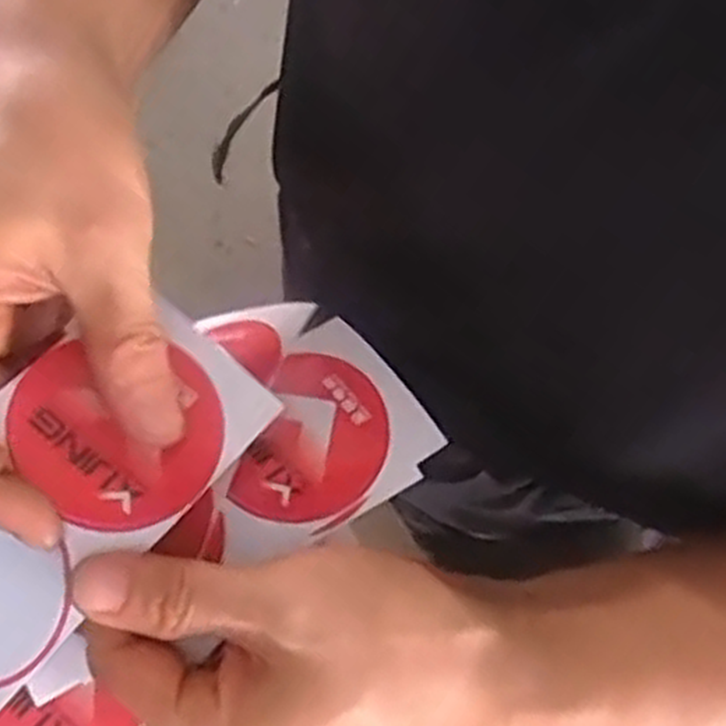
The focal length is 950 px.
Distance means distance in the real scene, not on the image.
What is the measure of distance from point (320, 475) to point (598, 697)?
4.46 inches

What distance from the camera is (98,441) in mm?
302

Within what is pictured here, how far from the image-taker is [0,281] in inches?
11.13

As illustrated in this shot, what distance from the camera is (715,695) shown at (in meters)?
0.292

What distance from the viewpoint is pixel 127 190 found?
30.0 centimetres

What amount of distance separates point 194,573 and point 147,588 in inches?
0.58

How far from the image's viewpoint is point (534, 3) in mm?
235

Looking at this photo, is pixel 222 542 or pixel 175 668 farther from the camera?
pixel 222 542

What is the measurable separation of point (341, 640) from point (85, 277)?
0.133m

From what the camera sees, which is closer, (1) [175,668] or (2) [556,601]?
(1) [175,668]

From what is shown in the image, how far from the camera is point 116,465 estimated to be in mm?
301

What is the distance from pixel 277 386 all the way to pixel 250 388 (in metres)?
0.027

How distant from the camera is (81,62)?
298 millimetres

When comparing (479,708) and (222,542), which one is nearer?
(479,708)

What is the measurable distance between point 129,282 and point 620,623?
0.621ft

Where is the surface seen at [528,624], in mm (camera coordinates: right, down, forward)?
(52, 83, 301)

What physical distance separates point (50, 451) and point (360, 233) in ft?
0.446

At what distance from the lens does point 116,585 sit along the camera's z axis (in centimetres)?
28.1

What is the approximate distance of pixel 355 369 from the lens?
1.153 feet

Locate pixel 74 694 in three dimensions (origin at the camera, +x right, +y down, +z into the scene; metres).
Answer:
(-0.092, 0.106, 0.299)

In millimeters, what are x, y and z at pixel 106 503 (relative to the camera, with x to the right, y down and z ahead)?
(-81, 44, 295)
